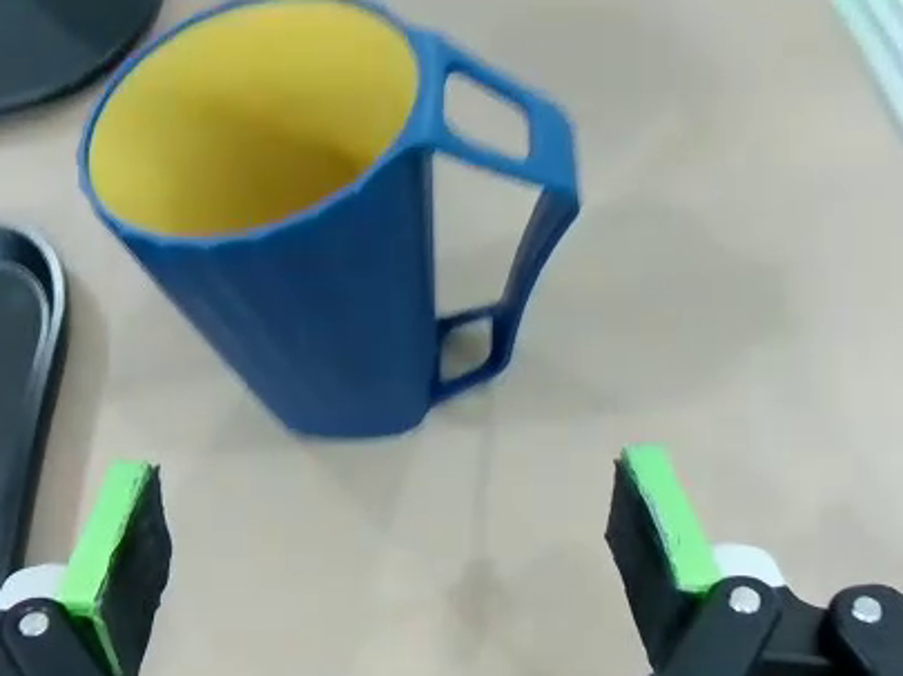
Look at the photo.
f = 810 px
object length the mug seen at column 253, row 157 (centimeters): 12.7
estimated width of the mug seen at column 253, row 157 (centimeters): 8.6
